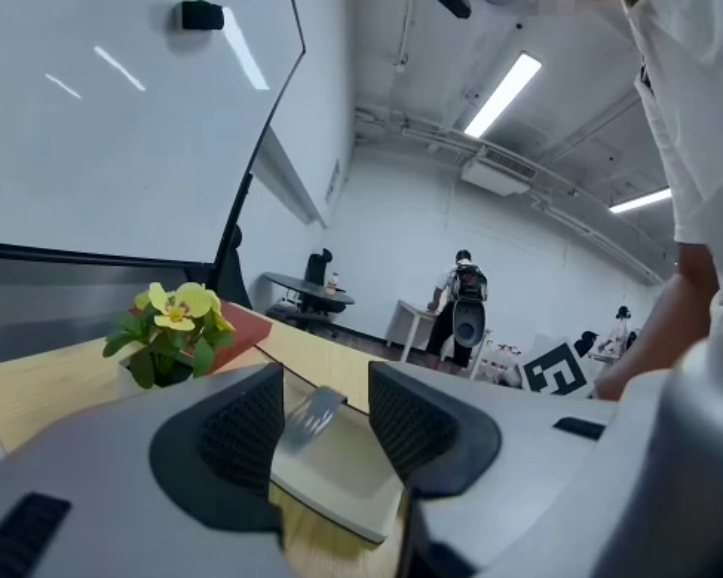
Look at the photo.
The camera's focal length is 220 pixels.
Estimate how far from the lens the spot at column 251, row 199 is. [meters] 1.185 m
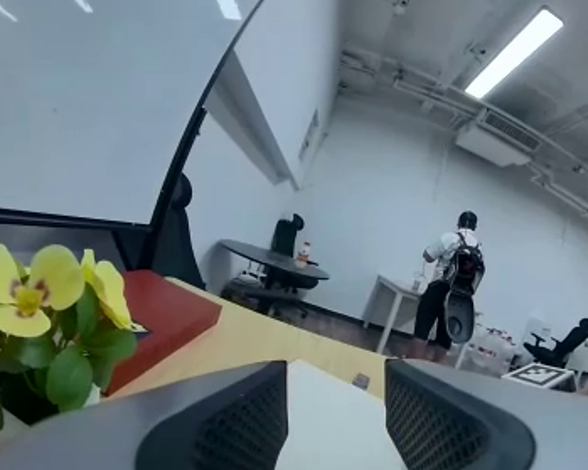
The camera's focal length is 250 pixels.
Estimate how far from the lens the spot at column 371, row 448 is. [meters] 0.217 m
